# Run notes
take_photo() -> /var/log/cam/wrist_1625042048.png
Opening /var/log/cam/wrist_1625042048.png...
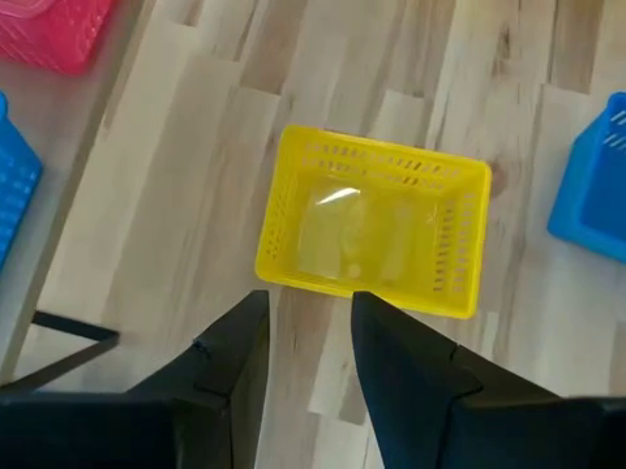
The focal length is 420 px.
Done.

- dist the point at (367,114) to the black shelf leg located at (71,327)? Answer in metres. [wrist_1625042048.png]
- 0.306 m
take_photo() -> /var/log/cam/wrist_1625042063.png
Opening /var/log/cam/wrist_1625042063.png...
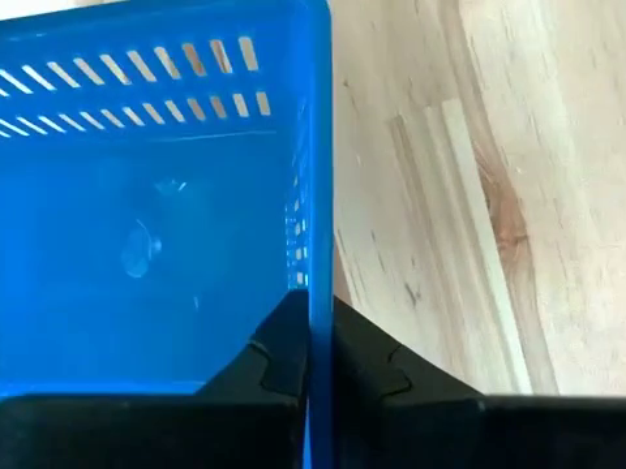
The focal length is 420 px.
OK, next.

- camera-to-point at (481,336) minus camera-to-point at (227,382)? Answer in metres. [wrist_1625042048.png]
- 0.292 m
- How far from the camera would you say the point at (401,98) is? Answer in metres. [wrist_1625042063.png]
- 0.244 m
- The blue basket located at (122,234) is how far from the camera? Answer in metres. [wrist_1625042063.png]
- 0.186 m
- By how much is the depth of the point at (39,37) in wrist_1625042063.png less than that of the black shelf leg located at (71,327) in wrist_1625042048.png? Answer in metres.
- 0.210 m
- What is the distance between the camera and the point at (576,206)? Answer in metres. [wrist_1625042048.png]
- 0.331 m
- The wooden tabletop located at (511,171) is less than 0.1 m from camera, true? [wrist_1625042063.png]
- No
